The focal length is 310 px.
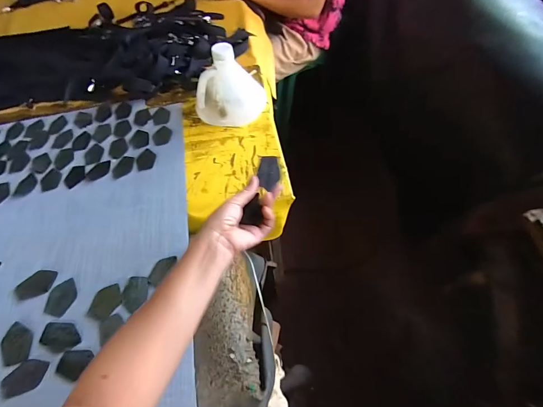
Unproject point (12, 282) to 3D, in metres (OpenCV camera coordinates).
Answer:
(-0.402, 0.122, 0.473)

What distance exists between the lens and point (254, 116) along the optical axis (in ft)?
2.221

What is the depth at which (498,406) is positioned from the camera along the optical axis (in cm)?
81.8

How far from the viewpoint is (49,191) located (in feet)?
1.968

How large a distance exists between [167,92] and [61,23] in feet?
2.000

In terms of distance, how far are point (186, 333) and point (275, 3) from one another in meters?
1.002

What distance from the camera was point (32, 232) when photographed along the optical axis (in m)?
0.540

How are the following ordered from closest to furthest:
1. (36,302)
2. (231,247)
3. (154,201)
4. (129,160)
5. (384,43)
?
(231,247)
(36,302)
(154,201)
(129,160)
(384,43)

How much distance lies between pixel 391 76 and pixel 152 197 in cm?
107.1

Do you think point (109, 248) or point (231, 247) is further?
point (109, 248)

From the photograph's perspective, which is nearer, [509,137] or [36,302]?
[36,302]

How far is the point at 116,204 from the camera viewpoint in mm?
568

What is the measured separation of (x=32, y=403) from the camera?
16.11 inches

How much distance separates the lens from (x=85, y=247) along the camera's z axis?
51.2 cm

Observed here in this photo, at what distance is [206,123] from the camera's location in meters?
0.683

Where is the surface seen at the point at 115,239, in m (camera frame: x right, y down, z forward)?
(-0.263, 0.060, 0.520)

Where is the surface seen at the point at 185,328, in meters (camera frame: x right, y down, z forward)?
(-0.094, 0.133, 0.337)

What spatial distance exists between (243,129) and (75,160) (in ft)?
1.181

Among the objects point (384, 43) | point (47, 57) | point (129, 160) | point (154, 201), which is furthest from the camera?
point (384, 43)

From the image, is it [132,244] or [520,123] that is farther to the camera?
[520,123]

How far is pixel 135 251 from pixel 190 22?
71.2 centimetres

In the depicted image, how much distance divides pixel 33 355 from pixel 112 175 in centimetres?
32.1

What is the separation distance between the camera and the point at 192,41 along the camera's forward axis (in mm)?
789
